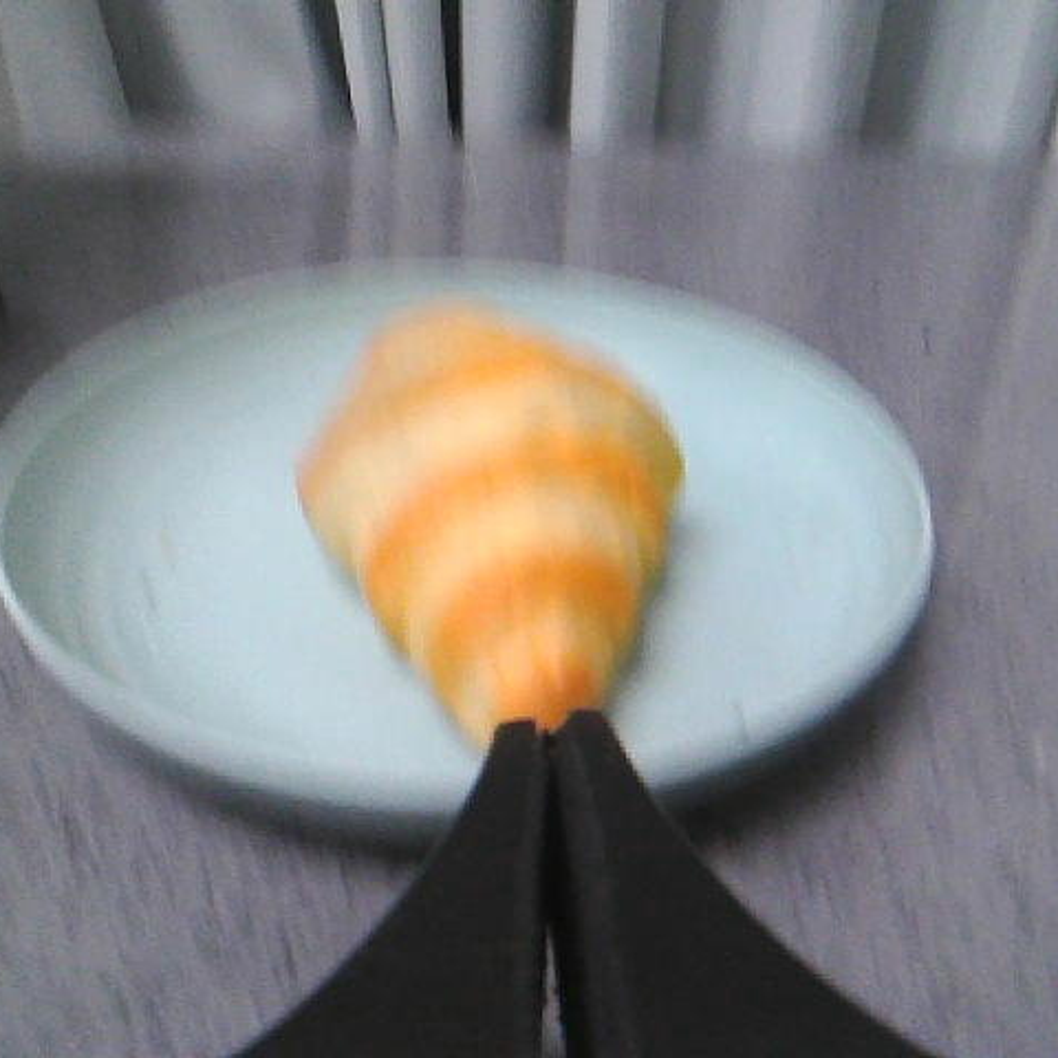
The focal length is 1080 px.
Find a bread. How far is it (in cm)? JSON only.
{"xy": [492, 479], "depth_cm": 21.2}
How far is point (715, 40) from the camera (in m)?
0.584
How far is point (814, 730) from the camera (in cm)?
18.9
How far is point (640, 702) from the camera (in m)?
0.220
